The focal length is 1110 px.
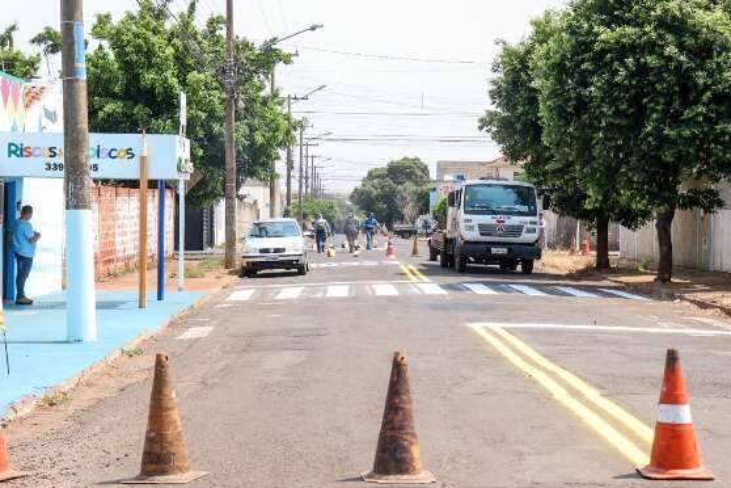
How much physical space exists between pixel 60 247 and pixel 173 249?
19.9 metres

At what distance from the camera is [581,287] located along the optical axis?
26.3 m

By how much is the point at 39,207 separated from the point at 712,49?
579 inches

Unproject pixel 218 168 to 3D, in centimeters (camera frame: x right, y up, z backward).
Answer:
(-547, 279, -4120)

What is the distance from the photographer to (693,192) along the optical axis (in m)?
27.5

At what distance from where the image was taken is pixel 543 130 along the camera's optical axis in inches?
1188

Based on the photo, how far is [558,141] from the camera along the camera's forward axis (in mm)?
26814

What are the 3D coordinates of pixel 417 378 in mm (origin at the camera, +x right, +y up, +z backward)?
(508, -1319, -10901)

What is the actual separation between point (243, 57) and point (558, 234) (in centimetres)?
2238

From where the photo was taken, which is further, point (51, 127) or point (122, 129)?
point (122, 129)

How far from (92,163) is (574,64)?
478 inches

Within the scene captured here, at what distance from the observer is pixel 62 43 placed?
14.0 metres

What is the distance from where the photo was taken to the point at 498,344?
13639 millimetres

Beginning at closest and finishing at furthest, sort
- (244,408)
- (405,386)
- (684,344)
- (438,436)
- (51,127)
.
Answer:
(405,386), (438,436), (244,408), (684,344), (51,127)

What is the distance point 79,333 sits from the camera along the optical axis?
46.6 ft

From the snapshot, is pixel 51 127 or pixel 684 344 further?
pixel 51 127

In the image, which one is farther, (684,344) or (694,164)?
(694,164)

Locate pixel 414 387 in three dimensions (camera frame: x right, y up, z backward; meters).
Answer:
(0.46, -1.34, -10.33)

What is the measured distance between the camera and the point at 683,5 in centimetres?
2437

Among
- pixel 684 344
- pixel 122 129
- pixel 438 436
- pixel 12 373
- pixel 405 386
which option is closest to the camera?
pixel 405 386

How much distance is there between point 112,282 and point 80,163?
46.6ft

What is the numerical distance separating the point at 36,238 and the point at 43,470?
41.9 feet

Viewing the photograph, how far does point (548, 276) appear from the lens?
3195 centimetres
